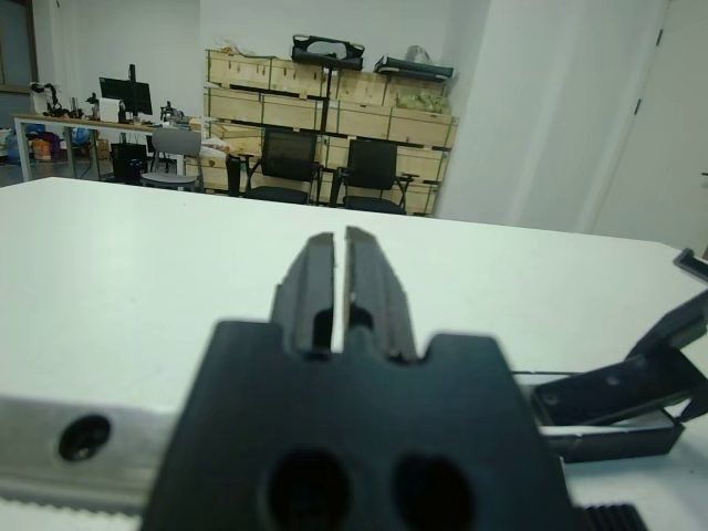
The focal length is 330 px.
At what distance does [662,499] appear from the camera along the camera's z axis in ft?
0.504

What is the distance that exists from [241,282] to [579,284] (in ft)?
1.431

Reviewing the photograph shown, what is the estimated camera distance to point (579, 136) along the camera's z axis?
2452mm

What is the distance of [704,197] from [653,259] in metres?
1.842

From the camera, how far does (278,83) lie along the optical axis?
2906 millimetres

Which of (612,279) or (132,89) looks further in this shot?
(132,89)

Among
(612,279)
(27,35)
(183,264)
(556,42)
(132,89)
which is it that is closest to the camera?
(183,264)

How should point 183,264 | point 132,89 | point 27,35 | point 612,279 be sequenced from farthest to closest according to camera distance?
point 27,35 → point 132,89 → point 612,279 → point 183,264

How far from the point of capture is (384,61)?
8.758 feet

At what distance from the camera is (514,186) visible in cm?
265.8

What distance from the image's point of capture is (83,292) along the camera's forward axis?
10.63 inches

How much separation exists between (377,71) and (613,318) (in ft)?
9.776

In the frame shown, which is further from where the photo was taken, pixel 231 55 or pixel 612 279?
pixel 231 55

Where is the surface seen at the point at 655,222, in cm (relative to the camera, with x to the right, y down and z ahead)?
(203.8, -28.2, 203.2)

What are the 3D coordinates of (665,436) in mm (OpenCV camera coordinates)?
(186, 95, 175)

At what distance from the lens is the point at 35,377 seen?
0.181 meters

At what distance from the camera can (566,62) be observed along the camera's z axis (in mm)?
2315

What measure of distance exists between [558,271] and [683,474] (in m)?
0.353

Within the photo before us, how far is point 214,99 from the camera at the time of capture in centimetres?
296.5

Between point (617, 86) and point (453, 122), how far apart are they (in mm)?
1141

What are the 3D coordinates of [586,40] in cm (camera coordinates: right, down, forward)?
(177.7, -160.0, 224.0)

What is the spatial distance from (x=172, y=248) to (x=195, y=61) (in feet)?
12.162

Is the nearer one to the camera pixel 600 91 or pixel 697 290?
pixel 697 290
